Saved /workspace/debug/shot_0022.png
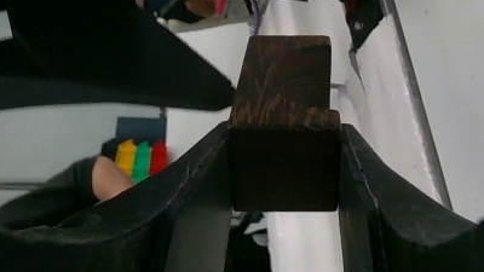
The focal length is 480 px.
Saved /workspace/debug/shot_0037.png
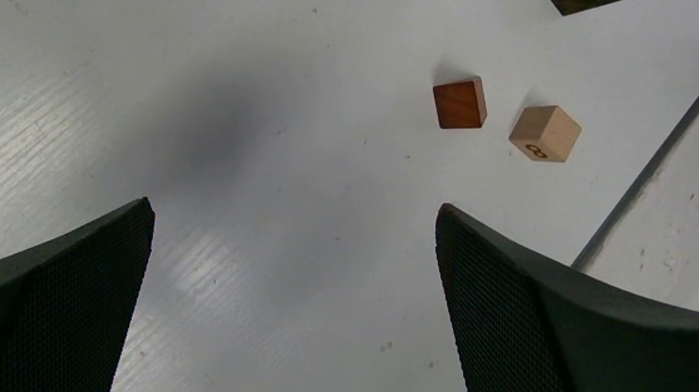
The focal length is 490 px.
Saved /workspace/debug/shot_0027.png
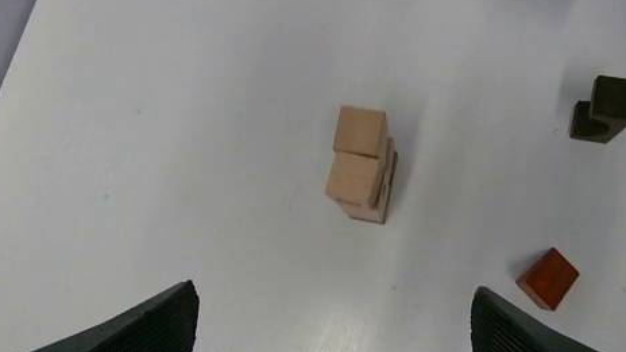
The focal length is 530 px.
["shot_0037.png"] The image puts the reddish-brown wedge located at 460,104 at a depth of 313 millimeters.
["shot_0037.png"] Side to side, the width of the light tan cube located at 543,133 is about 40 millimeters.
